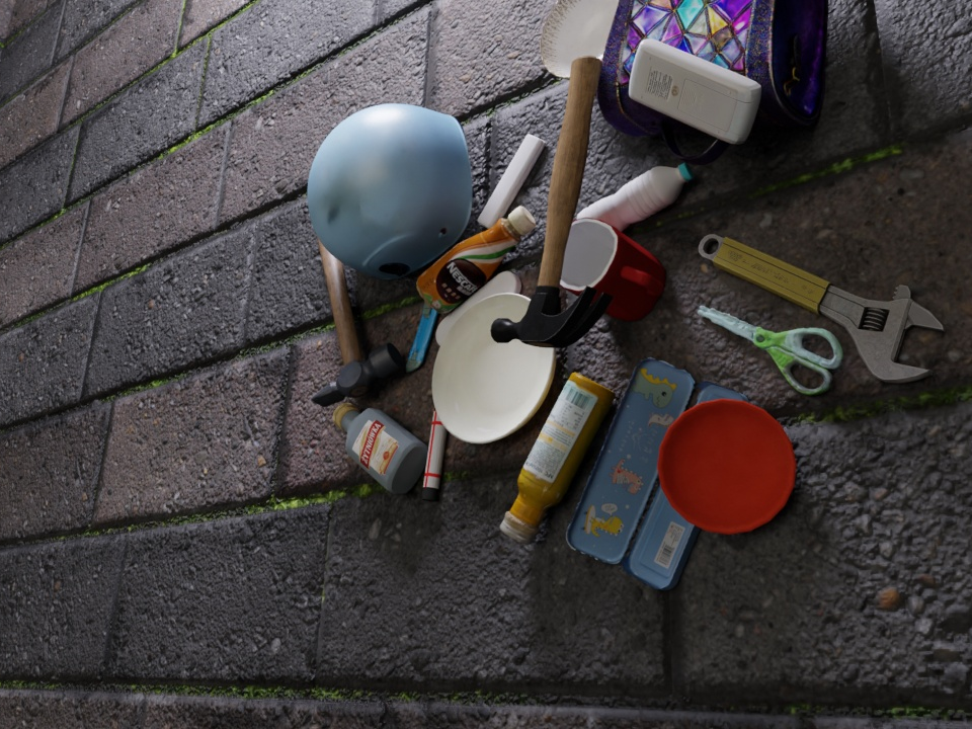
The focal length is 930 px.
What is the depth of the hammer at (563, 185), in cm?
95.3
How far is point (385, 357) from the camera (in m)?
1.28
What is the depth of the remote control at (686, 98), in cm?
89.7
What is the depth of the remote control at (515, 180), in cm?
118.4
